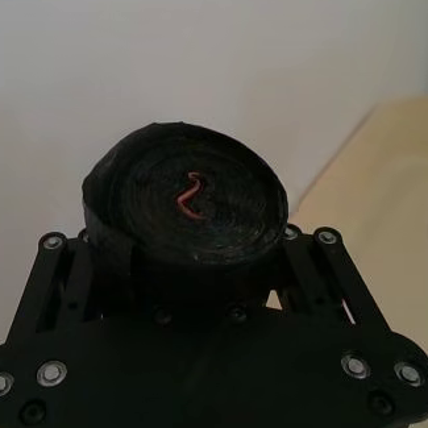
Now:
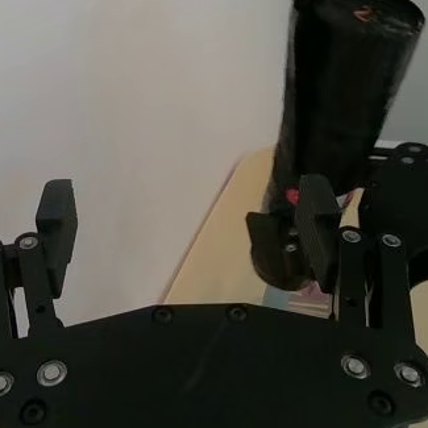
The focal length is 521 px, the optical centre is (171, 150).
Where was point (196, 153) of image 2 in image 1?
[331, 98]
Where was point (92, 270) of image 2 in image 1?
hidden
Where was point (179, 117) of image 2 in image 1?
[317, 60]
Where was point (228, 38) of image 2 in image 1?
out of view
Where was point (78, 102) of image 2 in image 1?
[225, 31]
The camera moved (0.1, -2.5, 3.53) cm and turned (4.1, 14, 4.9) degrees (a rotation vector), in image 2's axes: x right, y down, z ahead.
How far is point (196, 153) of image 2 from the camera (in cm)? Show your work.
Match in image 1: (331, 98)
Lens distortion: small
Corrected for the turn = (331, 98) rotated by (-4.1, -14, -4.9) degrees = (195, 129)
Parallax in y = 129 - 153 = -24 px
Pixels from centre = 129 - 150 = -21 px
Depth = (focal length × move down - pixels from centre × move ahead) / parallax = (521 × (-2.5) - (-21) × 3.53) / (-24) = (-1302.5 - (-74.13)) / (-24) = -1228.37 / (-24) = 51.2 cm
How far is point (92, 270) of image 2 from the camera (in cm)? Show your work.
Match in image 1: hidden, so can't triangulate
Estimated depth ≈ 34.7 cm
